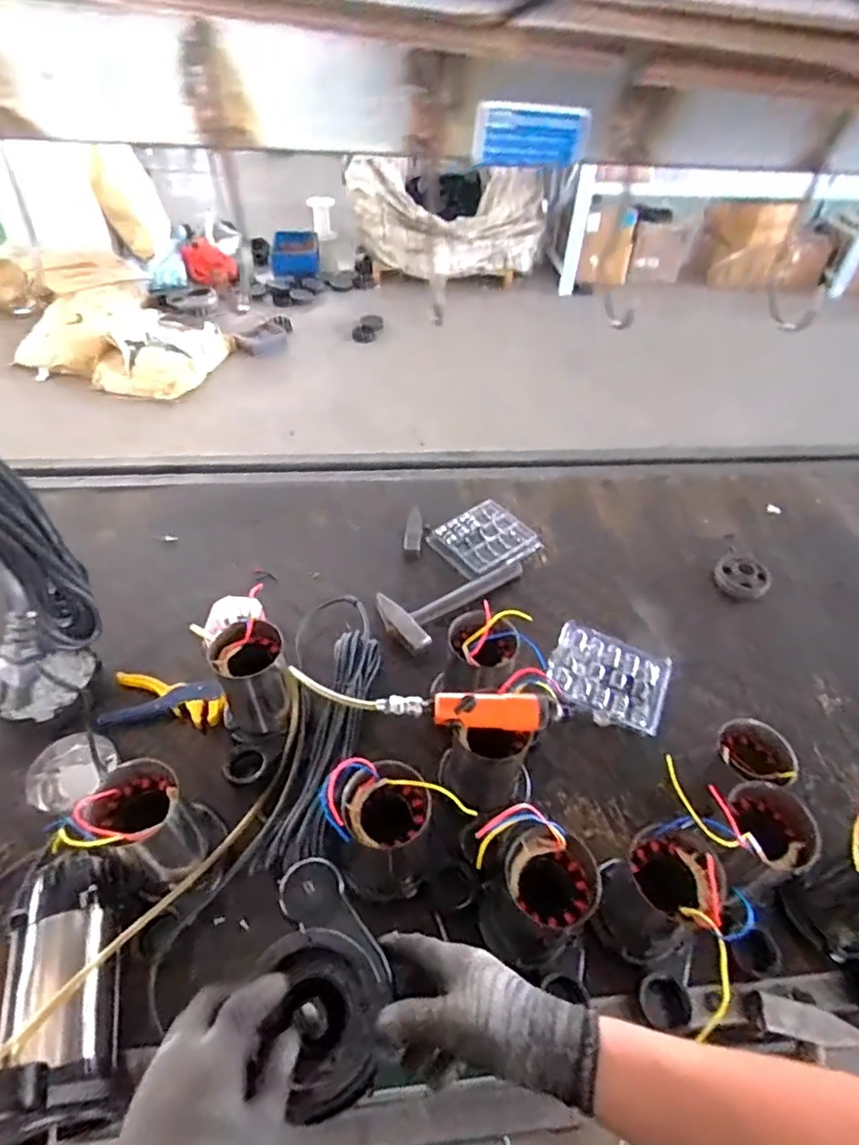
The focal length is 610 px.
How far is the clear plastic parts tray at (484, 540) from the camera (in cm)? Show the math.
Opposite edges: (426, 538), (542, 548)
Physical span ≈ 22.1 cm
Apparent span = √((542 - 426)² + (548 - 538)²) = 116 px
Depth = focal length · physical span / apparent span = 610 · 22.1 / 116 = 116.2 cm
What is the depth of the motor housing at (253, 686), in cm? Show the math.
Opposite edges: (239, 621), (268, 736)
Physical span ≈ 16.1 cm
Apparent span = √((268 - 239)² + (736 - 621)²) = 119 px
Depth = focal length · physical span / apparent span = 610 · 16.1 / 119 = 82.5 cm
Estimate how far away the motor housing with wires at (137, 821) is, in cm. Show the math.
Opposite edges: (103, 780), (190, 871)
Physical span ≈ 14.2 cm
Apparent span = √((190 - 103)² + (871 - 780)²) = 126 px
Depth = focal length · physical span / apparent span = 610 · 14.2 / 126 = 68.7 cm
